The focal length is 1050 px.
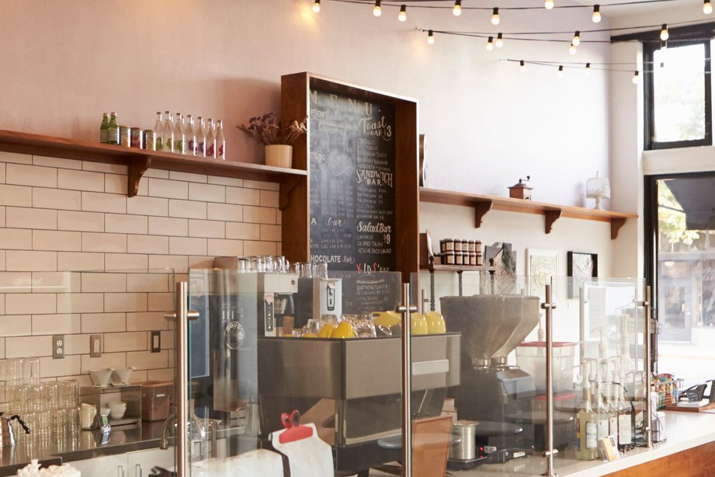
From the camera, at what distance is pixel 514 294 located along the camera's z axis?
4112 millimetres

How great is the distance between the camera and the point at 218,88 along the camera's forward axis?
253 inches

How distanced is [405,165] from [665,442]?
126 inches

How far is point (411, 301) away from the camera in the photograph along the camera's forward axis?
3425mm

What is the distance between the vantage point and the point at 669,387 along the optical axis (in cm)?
648

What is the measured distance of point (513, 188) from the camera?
353 inches

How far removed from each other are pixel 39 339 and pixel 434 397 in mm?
1368

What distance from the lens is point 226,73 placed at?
21.3ft

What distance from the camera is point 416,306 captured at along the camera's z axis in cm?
348

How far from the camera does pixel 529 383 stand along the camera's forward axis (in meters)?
4.20

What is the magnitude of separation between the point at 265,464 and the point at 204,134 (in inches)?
138

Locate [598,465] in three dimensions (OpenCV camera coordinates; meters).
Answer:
(1.03, 0.97, 4.45)

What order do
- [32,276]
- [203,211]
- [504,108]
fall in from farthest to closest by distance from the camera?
[504,108] > [203,211] > [32,276]

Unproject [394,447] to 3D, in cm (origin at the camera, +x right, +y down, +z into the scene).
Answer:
(12, 69, 342)

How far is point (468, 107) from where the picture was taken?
881cm

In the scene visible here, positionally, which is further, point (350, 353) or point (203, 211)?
point (203, 211)

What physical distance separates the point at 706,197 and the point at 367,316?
315 inches

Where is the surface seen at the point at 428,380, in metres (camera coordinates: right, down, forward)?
(0.24, 0.48, 3.54)

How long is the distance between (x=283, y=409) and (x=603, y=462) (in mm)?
2026

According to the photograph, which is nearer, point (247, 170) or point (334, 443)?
point (334, 443)

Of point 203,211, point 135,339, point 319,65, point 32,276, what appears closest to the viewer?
point 135,339

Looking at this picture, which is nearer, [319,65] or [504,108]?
[319,65]

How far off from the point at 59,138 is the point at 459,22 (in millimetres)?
4442
